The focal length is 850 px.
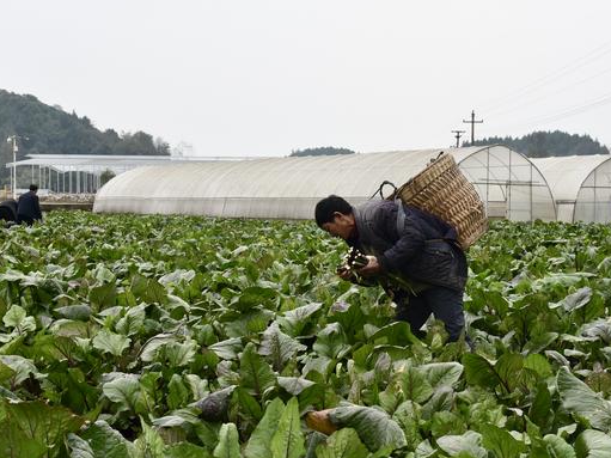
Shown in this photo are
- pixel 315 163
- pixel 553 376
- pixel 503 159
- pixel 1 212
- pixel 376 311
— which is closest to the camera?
pixel 553 376

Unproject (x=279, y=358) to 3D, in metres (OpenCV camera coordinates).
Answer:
(-0.09, 0.45, 2.95)

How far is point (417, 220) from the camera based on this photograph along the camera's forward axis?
16.2ft

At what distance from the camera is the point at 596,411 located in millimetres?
2262

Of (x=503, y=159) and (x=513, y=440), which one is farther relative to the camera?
(x=503, y=159)

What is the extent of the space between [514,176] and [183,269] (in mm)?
24742

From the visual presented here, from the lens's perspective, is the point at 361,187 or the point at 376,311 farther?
the point at 361,187

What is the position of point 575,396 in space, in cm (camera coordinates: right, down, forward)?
(75, 46, 233)

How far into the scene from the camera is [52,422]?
72.3 inches

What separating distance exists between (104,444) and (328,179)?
30.9 meters

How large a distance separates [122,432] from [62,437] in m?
0.92

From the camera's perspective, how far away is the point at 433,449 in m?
2.10

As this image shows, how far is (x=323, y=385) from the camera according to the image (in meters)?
2.30

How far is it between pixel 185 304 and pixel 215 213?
33.6 metres

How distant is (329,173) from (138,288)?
28.7 m

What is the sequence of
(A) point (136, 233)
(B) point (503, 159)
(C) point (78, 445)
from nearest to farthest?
1. (C) point (78, 445)
2. (A) point (136, 233)
3. (B) point (503, 159)

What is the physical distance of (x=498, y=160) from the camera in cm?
2948

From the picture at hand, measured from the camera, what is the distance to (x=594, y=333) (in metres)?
3.72

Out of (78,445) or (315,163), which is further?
(315,163)

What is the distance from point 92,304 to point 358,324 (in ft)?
4.55

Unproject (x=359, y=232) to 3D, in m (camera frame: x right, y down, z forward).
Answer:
(0.33, 0.02, 5.13)

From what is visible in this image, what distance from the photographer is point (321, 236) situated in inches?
524

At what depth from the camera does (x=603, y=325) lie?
148 inches
